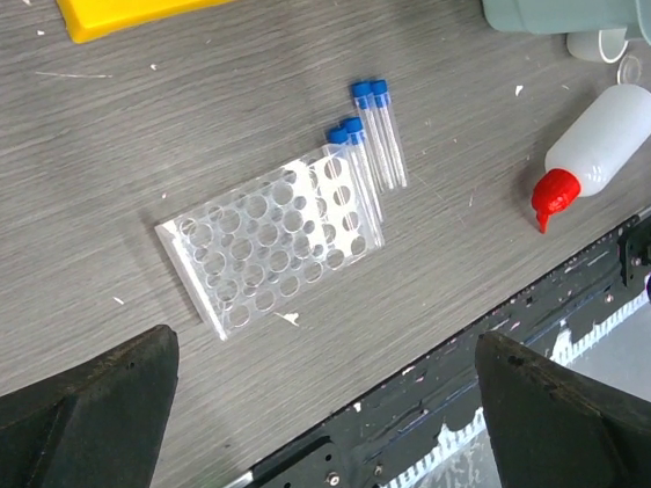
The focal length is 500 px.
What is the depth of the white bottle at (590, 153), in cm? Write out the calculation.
Physical size ≈ 15.1 cm
Opposite edges: (537, 211), (647, 92)
Apparent size = √((647 - 537)² + (211 - 92)²) = 162 px
Depth = focal length × physical size / apparent size = 500 × 15.1 / 162 = 46.6 cm
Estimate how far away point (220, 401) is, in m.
0.359
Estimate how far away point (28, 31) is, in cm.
24.9
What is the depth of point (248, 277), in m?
0.340
